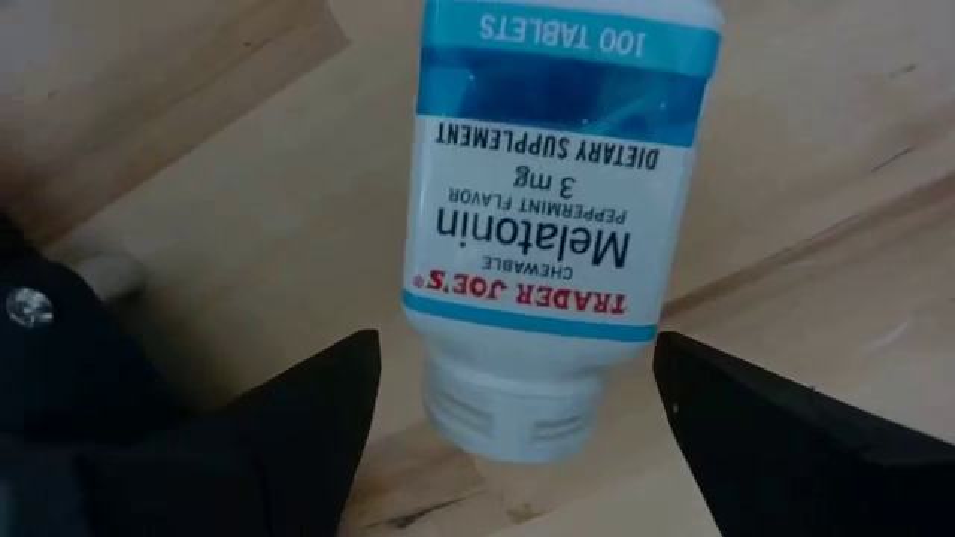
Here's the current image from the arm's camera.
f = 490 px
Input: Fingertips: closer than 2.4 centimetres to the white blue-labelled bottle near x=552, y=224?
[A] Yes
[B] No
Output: B
